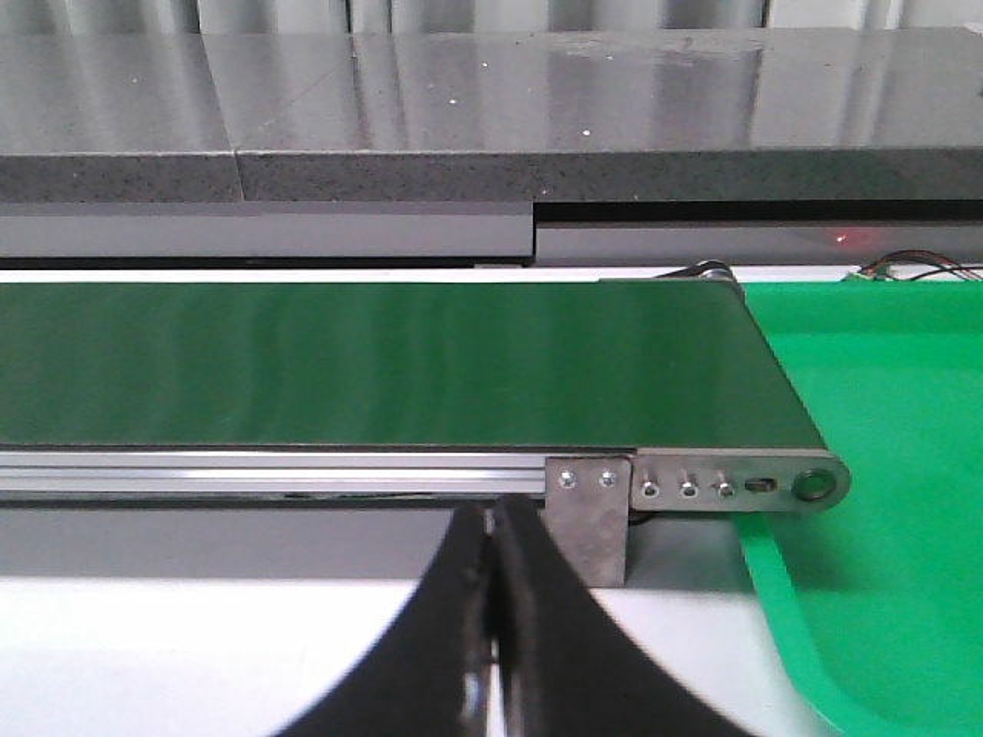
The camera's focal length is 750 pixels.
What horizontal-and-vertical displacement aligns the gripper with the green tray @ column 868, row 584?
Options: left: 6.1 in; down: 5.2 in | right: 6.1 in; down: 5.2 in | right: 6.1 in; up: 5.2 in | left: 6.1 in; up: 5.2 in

right: 6.1 in; down: 5.2 in

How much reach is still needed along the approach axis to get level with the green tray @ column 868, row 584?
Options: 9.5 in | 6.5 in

6.5 in

